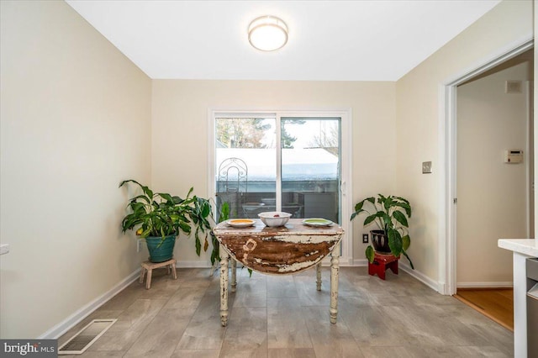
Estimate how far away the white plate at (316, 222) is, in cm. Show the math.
Edge pixels: (302, 222), (334, 222)
Actual span ≈ 26.0 cm
Apparent span = 334 - 302 = 32 px
Focal length ≈ 230 px
Distance = focal length · actual span / apparent span = 230 · 26.0 / 32 = 186.9 cm
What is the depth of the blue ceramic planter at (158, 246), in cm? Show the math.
Edge pixels: (145, 240), (175, 240)
Actual span ≈ 30.9 cm
Apparent span = 175 - 145 = 30 px
Distance = focal length · actual span / apparent span = 230 · 30.9 / 30 = 236.9 cm
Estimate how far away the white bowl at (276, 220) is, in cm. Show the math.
Edge pixels: (258, 216), (291, 216)
Actual span ≈ 26.3 cm
Apparent span = 291 - 258 = 33 px
Distance = focal length · actual span / apparent span = 230 · 26.3 / 33 = 183.3 cm
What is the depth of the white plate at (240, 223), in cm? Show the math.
Edge pixels: (226, 223), (254, 223)
Actual span ≈ 22.7 cm
Apparent span = 254 - 226 = 28 px
Distance = focal length · actual span / apparent span = 230 · 22.7 / 28 = 186.5 cm
